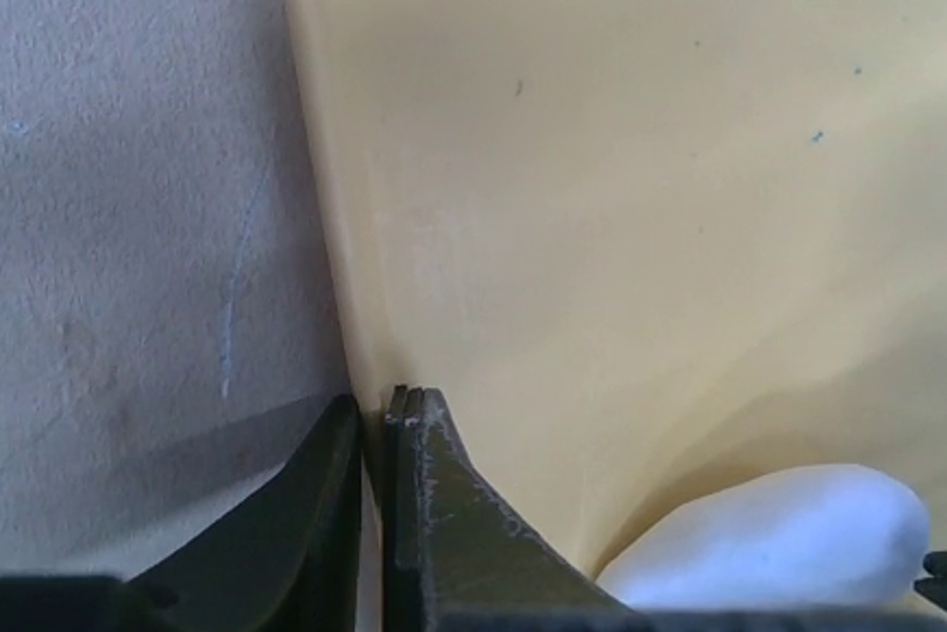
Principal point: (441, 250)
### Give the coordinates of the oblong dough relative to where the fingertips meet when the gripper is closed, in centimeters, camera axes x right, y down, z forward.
(7.8, 3.5, 4.5)

